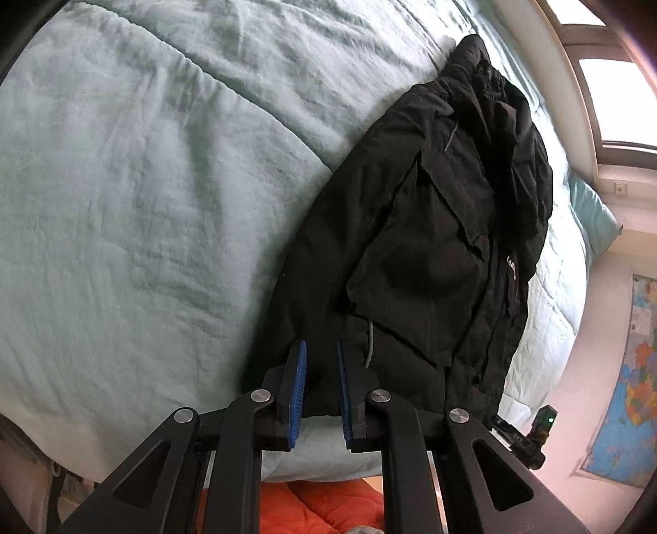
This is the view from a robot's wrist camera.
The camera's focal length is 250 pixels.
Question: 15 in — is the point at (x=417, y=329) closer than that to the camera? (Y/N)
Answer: Y

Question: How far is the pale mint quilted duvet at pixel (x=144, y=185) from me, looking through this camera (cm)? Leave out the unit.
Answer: 9.7

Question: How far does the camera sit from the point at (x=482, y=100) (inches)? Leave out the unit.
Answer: 8.4

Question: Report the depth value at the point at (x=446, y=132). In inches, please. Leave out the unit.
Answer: 8.5

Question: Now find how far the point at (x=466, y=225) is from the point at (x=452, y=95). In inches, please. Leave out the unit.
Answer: 6.0

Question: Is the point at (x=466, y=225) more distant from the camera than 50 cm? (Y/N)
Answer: N

